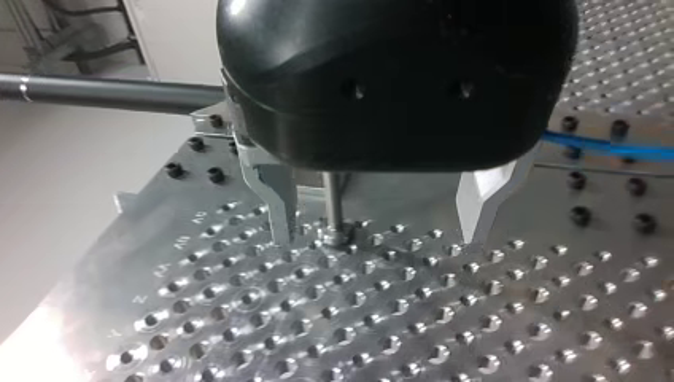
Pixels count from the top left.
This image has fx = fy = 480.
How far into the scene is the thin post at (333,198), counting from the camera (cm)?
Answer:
Its depth is about 24 cm.
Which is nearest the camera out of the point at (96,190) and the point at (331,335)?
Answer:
Closer: the point at (331,335)
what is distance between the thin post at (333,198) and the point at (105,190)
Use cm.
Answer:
It comes to 144 cm.
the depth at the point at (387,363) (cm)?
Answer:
I'd say 20 cm.
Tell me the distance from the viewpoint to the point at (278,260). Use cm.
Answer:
It's about 25 cm away.
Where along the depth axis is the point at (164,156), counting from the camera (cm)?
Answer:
I'd estimate 159 cm.
